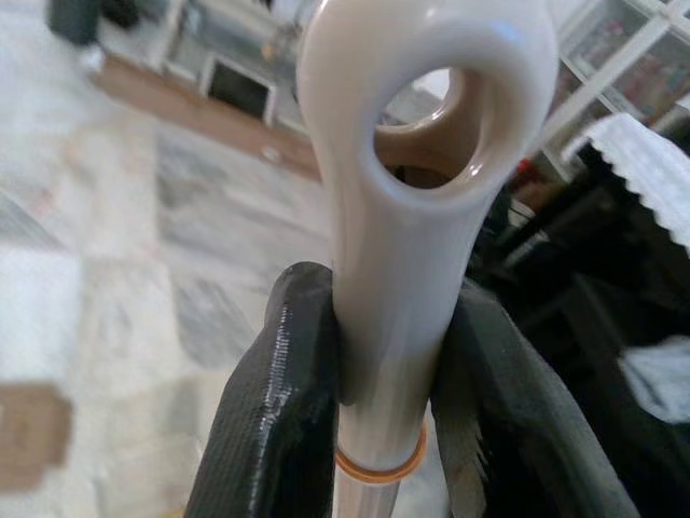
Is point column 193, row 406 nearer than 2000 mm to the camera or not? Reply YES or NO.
YES
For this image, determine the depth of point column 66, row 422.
The depth of point column 66, row 422 is 702 mm.
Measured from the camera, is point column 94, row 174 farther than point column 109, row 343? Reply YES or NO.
YES
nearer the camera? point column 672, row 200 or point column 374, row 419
Looking at point column 672, row 200 and point column 374, row 419, what sits nearer the lens is point column 374, row 419.
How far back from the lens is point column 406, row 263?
From the lens, point column 406, row 263 is about 63 mm away.
